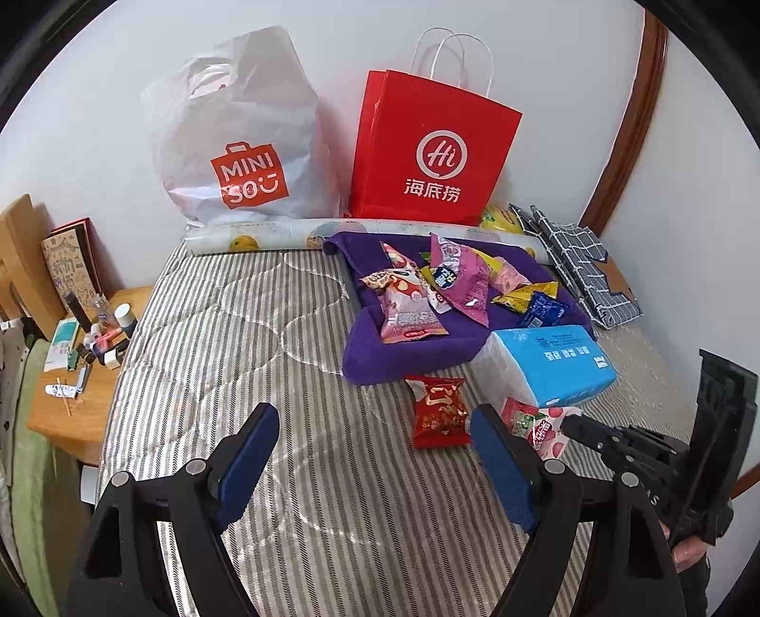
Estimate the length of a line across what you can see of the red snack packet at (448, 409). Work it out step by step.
Actual size ≈ 4.5 cm
Edges: (414, 413), (468, 408)
Size in pixels = √((468 − 414)² + (413 − 408)²) = 54 px
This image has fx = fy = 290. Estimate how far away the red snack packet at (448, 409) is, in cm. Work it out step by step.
Depth = focal length × actual size ÷ size in pixels = 290 × 4.5 ÷ 54 = 24.2 cm
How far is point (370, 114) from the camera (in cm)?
34.8
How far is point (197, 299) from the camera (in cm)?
29.5
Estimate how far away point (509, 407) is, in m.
0.228
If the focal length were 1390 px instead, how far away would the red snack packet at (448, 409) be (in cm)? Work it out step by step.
Depth = focal length × actual size ÷ size in pixels = 1390 × 4.5 ÷ 54 = 115.8 cm
